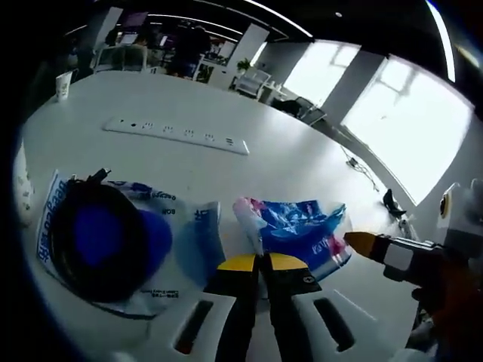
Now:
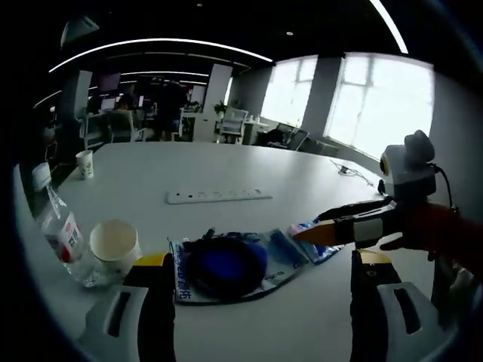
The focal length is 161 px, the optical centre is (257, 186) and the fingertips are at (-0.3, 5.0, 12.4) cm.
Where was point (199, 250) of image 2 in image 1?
[75, 196]
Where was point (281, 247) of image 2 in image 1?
[201, 241]
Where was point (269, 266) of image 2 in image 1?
[163, 270]
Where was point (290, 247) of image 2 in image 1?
[217, 249]
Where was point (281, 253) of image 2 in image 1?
[195, 252]
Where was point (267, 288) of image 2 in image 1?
[134, 311]
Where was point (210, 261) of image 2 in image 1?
[80, 221]
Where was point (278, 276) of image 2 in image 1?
[165, 298]
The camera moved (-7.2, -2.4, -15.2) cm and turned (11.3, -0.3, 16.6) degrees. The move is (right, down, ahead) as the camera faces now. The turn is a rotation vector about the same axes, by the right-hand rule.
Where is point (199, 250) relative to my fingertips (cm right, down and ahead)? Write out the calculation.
In image 1: (75, 196)
Lens distortion: too large to triangulate
Estimated depth ~ 21.7 cm
Right of the camera ~ -8.7 cm
Down from the camera ~ 9.6 cm
Offset = (right, down, depth) - fingertips = (-8.7, 9.6, 21.7) - (-0.3, 5.0, 12.4) = (-8.4, 4.6, 9.3) cm
Is that point where the fingertips would close? no
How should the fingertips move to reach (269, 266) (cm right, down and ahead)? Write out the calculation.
In image 1: (163, 270)
Lens distortion: too large to triangulate
Estimated depth ~ 23.7 cm
Right of the camera ~ 2.1 cm
Down from the camera ~ 13.1 cm
Offset = (right, down, depth) - fingertips = (2.1, 13.1, 23.7) - (-0.3, 5.0, 12.4) = (2.4, 8.1, 11.3) cm
Is that point where the fingertips would close? no
